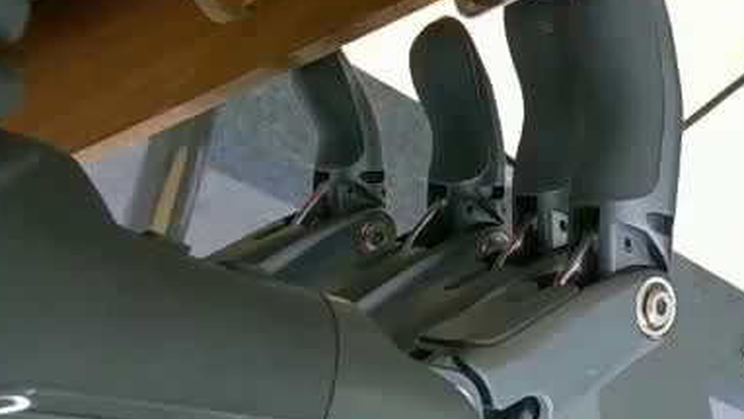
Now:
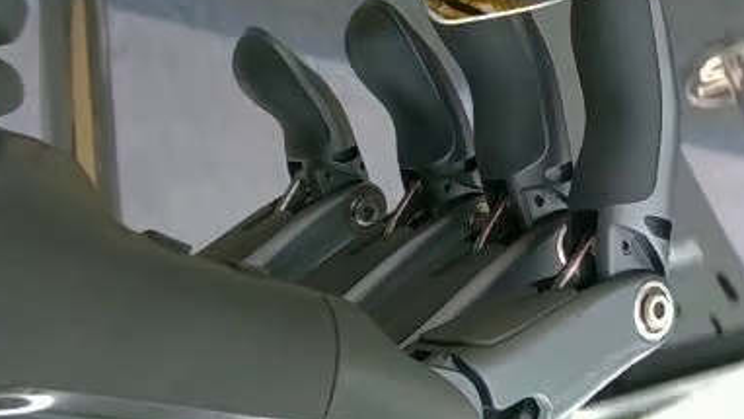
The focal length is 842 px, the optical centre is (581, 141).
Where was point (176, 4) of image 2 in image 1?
[265, 175]
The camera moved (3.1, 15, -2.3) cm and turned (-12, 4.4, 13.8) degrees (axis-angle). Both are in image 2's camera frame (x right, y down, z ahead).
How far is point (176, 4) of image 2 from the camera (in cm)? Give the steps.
In image 1: (265, 175)
Lens distortion: small
Without the rotation = (265, 175) rotated by (12, -4.4, -13.8) degrees = (184, 83)
Disparity in y = 83 - 4 = 79 px
Pixels from centre = 83 - 141 = -58 px
Depth = (focal length * move down - pixels from centre * move ahead) / disparity = (842 * 15 - (-58) * (-2.3)) / 79 = (12630 - 133.4) / 79 = 12496.6 / 79 = 158.2 cm
